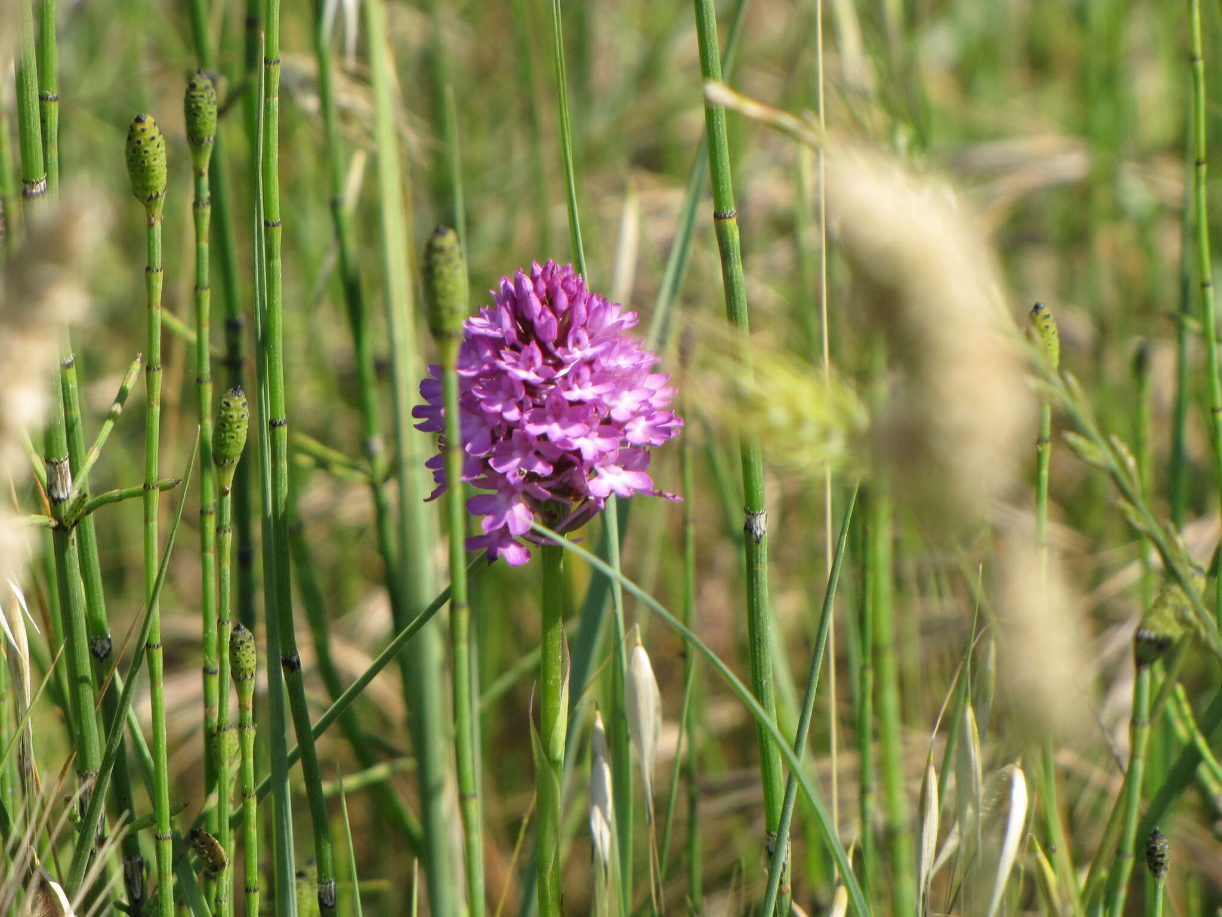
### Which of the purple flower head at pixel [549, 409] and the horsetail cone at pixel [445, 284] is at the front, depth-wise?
horsetail cone

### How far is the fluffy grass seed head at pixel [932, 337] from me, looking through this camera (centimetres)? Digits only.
20

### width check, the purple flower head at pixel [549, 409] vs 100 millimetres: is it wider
no

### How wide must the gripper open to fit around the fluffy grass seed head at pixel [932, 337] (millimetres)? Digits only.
15

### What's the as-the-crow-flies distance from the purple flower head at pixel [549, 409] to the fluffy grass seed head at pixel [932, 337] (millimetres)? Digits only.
92

